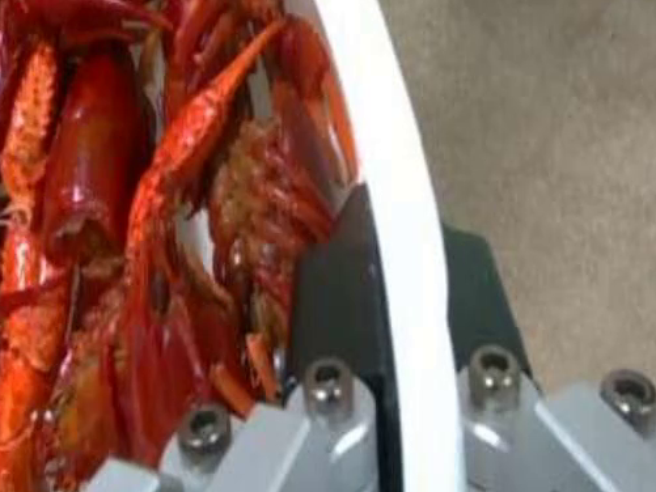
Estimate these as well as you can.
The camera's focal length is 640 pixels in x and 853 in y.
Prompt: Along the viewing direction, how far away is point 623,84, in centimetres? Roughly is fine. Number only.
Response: 65

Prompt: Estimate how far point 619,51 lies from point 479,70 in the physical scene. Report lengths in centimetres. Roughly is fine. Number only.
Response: 14

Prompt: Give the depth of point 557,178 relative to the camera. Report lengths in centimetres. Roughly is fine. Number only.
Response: 68

